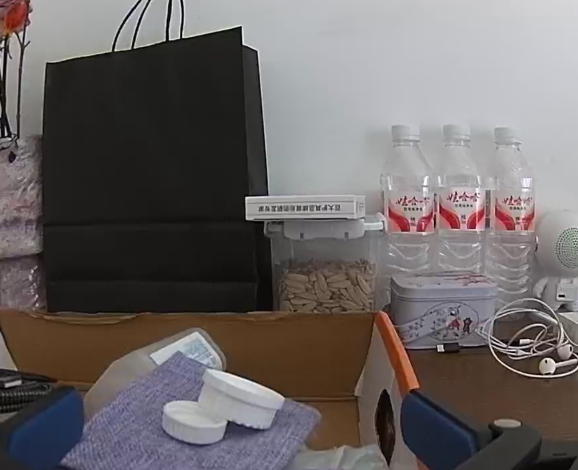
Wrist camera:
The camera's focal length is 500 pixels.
* **the surface at (x=503, y=354)-the surface at (x=464, y=260) closer to camera:** The surface at (x=503, y=354)
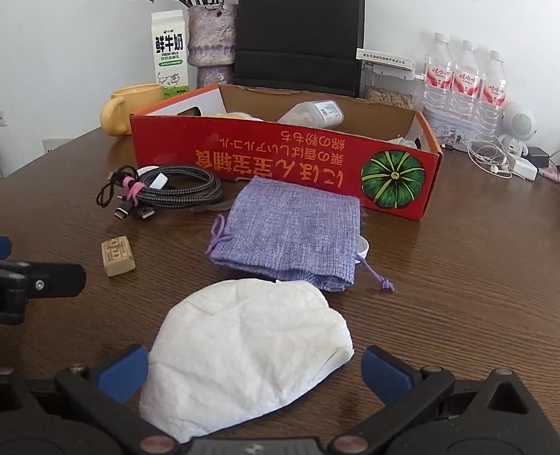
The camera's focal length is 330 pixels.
* **the surface at (x=300, y=36)-the surface at (x=119, y=383) closer to camera:** The surface at (x=119, y=383)
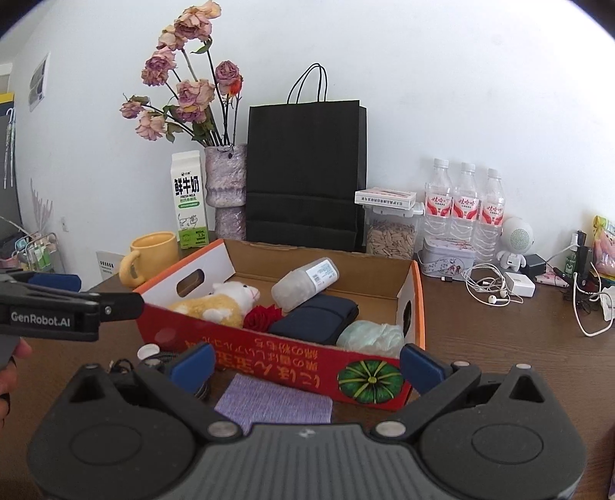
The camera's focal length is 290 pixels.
* **the surface at (x=303, y=392)-the surface at (x=384, y=139) closer to camera:** The surface at (x=303, y=392)
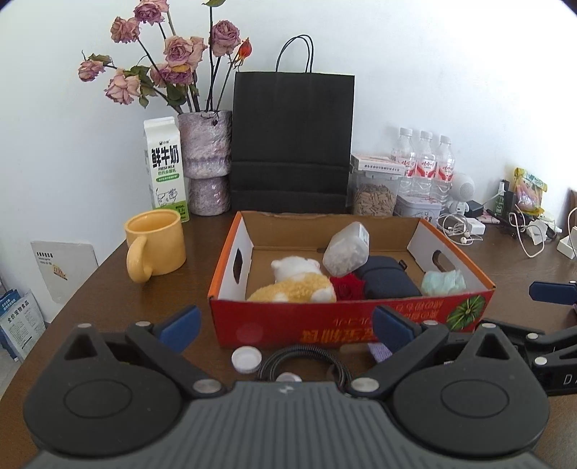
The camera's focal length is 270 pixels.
* **the surface at (x=234, y=149)-the surface at (x=307, y=332) closer to camera:** The surface at (x=307, y=332)
